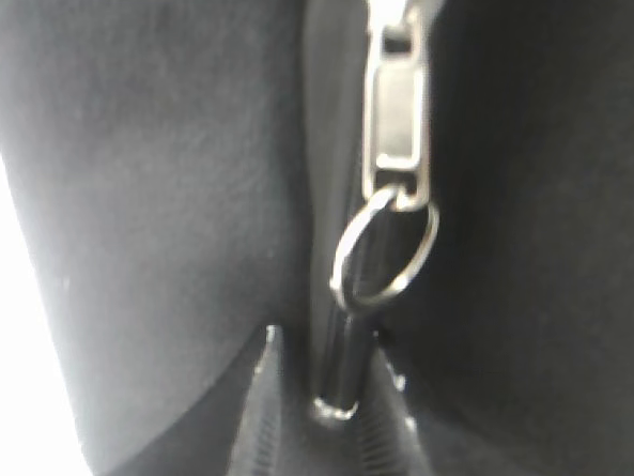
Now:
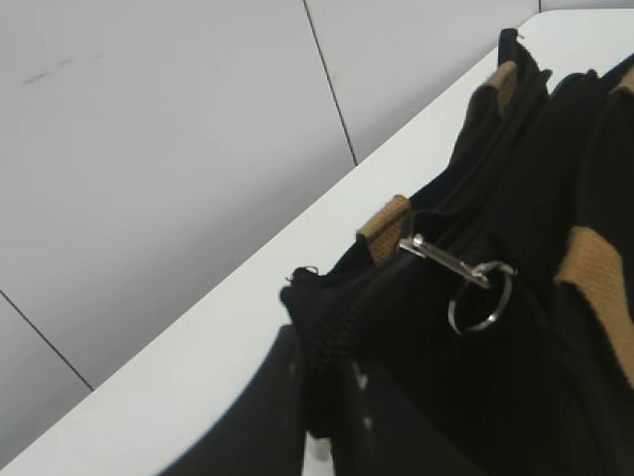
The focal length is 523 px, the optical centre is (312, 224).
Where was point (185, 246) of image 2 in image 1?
out of view
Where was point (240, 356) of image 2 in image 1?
out of view
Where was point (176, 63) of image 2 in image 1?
out of view
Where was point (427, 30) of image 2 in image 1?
out of view
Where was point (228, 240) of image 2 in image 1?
out of view
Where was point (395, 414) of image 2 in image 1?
on the gripper
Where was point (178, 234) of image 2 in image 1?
out of view
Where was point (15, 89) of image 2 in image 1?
out of view
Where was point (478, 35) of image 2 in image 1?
out of view
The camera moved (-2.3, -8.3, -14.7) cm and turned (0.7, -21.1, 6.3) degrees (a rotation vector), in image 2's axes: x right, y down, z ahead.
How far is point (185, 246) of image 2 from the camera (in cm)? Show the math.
Match in image 1: out of view, so can't triangulate
Depth ≈ 63.6 cm
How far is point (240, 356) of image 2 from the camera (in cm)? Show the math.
Match in image 1: out of view, so can't triangulate
Depth ≈ 41.9 cm
